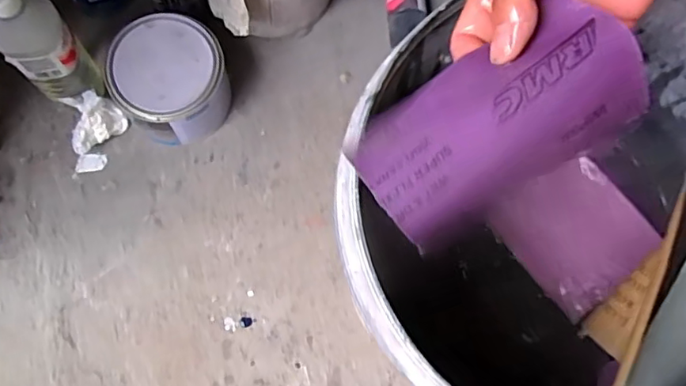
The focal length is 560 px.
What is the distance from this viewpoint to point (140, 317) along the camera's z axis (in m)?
0.66

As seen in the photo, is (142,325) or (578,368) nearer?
(578,368)

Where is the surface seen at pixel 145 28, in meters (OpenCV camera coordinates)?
(-0.231, -0.191, 0.651)

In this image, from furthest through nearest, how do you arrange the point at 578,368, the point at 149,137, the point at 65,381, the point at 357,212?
the point at 149,137 > the point at 65,381 > the point at 578,368 > the point at 357,212

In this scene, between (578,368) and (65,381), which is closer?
(578,368)

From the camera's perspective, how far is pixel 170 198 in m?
0.69

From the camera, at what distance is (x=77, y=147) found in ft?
2.24

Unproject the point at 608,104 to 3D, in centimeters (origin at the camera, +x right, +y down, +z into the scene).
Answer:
(13.2, -4.4, 29.0)

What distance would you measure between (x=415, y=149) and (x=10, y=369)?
23.59 inches

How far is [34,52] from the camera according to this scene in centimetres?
55.5

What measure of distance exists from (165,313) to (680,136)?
1.822 feet

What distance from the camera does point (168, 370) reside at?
64.9 cm

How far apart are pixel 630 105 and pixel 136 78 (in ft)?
1.72

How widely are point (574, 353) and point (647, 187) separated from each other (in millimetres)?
176

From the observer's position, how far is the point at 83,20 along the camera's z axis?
73.5 cm

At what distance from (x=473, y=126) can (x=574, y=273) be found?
288 mm

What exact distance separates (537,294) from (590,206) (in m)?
0.09

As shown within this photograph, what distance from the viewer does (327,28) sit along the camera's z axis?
0.76 meters

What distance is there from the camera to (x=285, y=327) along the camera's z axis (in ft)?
2.20

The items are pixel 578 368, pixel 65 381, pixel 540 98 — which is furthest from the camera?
pixel 65 381

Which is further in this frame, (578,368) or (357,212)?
(578,368)

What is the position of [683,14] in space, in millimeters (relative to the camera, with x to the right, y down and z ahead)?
(230, -121, 399)

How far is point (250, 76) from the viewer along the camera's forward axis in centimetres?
74.2
